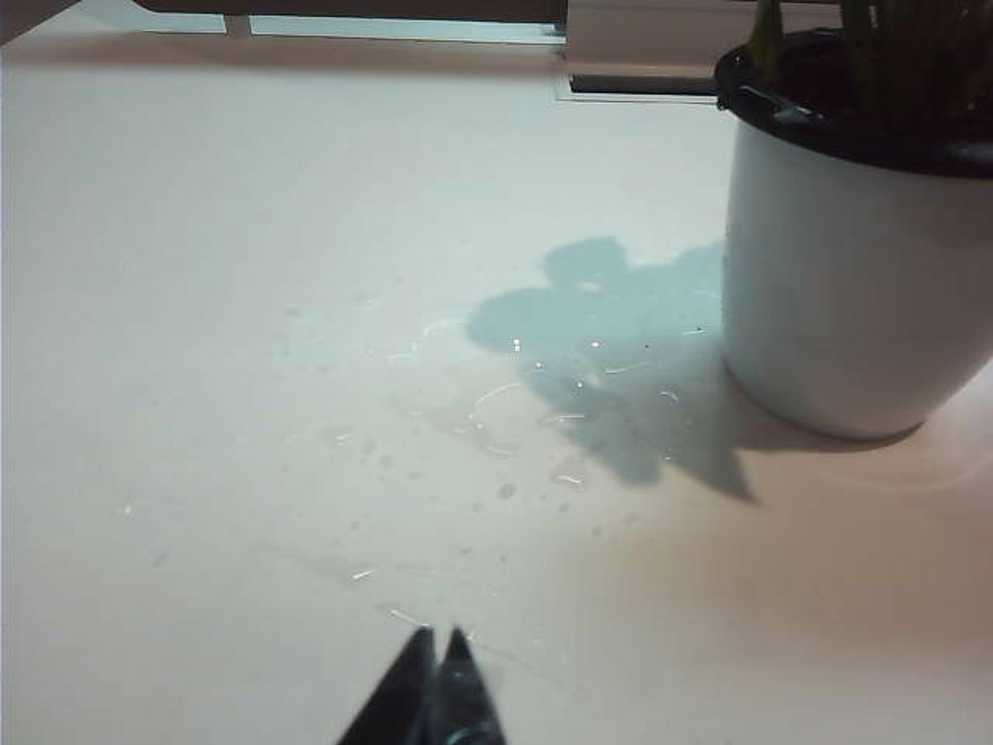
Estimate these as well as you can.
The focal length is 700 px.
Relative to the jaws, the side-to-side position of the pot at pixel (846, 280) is 12 cm right.
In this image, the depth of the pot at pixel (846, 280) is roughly 23 cm.
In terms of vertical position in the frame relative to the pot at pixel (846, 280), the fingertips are further down.
